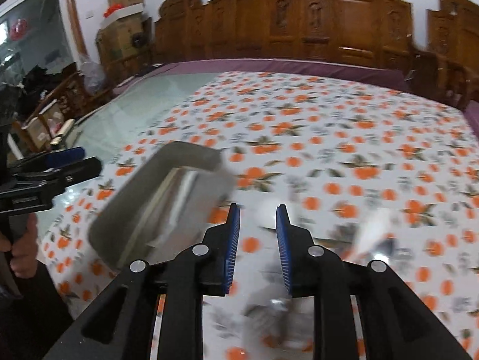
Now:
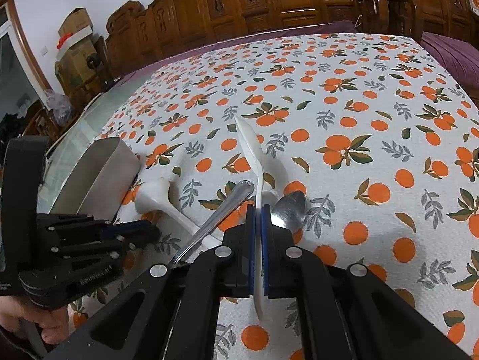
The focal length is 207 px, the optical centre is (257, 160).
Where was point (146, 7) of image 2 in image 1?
[205, 2]
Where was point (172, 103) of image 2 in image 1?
[255, 122]
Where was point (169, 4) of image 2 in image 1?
[231, 6]
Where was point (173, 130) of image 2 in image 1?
[266, 155]
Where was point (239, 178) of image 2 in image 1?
[344, 221]
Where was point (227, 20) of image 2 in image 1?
[286, 40]
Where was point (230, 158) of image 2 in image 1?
[334, 203]
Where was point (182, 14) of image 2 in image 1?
[242, 20]
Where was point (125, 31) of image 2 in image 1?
[178, 19]
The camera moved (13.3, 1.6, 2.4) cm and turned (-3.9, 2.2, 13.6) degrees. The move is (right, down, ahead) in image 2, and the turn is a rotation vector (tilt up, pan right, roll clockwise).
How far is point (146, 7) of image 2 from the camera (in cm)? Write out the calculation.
In image 1: (205, 2)
Lens distortion: too large to triangulate
Depth by eye ~ 110.5 cm
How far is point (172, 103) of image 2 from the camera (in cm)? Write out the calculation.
In image 1: (255, 122)
Lens distortion: too large to triangulate
Depth by eye ~ 39.1 cm
